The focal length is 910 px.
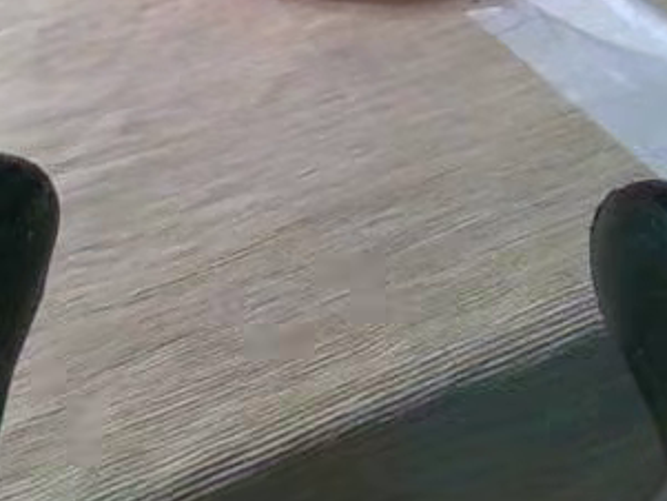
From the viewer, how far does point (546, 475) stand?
21.9cm

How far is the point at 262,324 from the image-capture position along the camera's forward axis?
0.207 meters

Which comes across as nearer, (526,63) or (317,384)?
(317,384)

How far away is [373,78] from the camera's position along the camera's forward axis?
0.271m

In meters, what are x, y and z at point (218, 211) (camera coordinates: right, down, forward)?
(-0.031, -0.010, 0.237)

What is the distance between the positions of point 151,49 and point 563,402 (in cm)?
18.6

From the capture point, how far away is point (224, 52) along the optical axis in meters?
0.298

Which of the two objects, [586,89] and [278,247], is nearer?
[278,247]

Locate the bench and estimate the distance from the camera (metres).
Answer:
(267, 278), 0.217 metres

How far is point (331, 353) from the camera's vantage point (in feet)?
0.651

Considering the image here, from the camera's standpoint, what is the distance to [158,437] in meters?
0.188

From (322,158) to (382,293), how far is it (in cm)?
5.4

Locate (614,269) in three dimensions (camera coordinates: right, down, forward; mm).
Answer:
(30, 2, 99)

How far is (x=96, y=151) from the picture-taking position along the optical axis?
26.6 cm

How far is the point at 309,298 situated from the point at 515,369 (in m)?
0.048

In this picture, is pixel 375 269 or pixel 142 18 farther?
pixel 142 18

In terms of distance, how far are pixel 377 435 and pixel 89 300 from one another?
79 millimetres

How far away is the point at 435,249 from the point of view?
21.5 cm
